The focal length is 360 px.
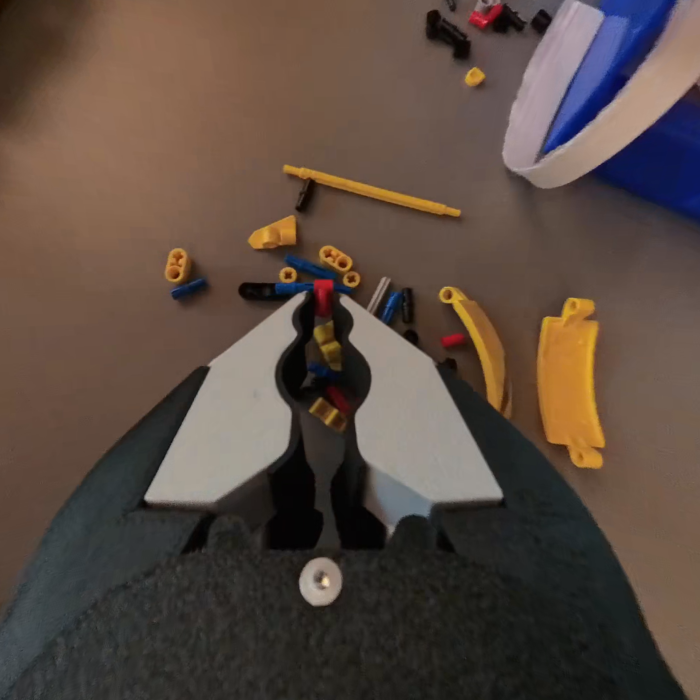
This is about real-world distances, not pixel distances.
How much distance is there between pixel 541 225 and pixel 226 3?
0.200 metres

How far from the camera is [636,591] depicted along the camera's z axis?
16.4cm

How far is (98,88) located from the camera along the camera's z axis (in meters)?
0.164

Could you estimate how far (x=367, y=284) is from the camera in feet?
0.551

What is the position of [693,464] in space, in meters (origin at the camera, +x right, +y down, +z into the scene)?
(0.154, 0.051, 0.174)

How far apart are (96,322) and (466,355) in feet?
0.547

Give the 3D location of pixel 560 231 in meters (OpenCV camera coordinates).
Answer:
(0.103, -0.059, 0.182)

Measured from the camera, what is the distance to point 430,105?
0.600ft

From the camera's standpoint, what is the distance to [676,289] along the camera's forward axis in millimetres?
185

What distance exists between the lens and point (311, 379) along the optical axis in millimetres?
157

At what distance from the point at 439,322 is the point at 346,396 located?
0.181ft

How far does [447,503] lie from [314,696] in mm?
34

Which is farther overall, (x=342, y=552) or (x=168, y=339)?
(x=168, y=339)

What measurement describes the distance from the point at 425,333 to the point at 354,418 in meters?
0.096

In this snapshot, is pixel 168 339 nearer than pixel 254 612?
No

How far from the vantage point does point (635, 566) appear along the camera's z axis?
16.5 cm

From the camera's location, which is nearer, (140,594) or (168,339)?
(140,594)

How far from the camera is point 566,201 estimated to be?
0.605 feet

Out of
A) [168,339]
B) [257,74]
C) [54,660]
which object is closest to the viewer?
[54,660]

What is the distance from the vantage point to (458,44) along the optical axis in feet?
0.601

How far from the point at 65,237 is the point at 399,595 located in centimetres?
19.2

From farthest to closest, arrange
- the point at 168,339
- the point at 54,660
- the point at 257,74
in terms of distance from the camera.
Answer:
the point at 257,74 > the point at 168,339 > the point at 54,660

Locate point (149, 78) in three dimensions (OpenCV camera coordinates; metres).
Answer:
(-0.101, -0.136, 0.167)
